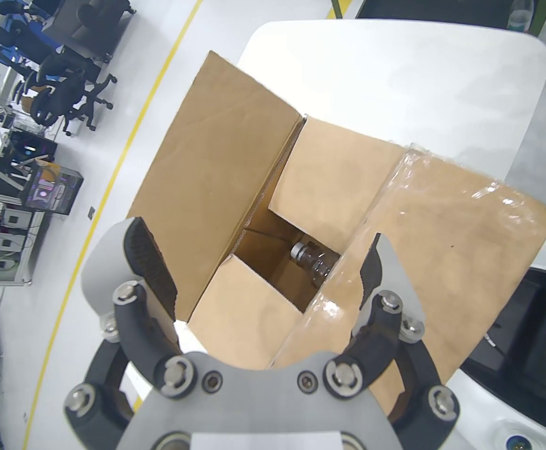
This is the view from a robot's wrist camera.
From the camera's point of view, which is nearer: the point at [111, 194] or the point at [221, 90]? Return JSON.
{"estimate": "point at [221, 90]"}
Which lies at a shorter distance from the camera: the bottle near [310, 261] or the point at [141, 367]? Return JSON.
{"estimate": "point at [141, 367]"}
Along the optical axis, what's the offset from the point at [488, 320] to the point at [57, 416] in centimeters? Return JSON.
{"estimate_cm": 162.5}
In terms of distance from the camera, by what margin does the point at [113, 83] exceed the point at [265, 261] in centimeters? Return JSON.
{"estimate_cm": 186.8}
What is the true 3D distance from the point at [113, 83] to the bottle near [310, 261] in centimeters? Return JSON.
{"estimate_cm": 304.1}
